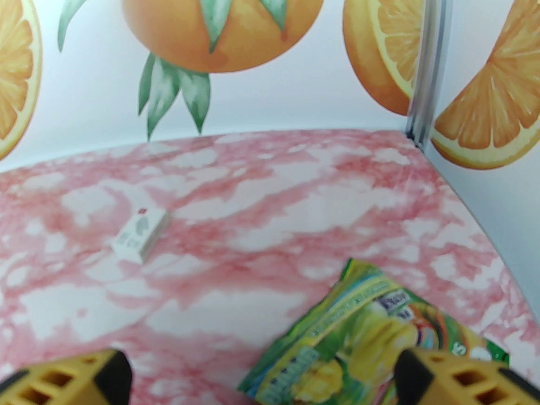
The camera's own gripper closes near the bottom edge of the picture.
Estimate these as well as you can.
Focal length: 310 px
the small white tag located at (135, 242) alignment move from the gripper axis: left by 11 cm, then down by 4 cm
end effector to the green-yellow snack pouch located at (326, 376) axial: 4 cm
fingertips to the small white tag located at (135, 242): 19 cm
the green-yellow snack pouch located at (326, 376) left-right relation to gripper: right
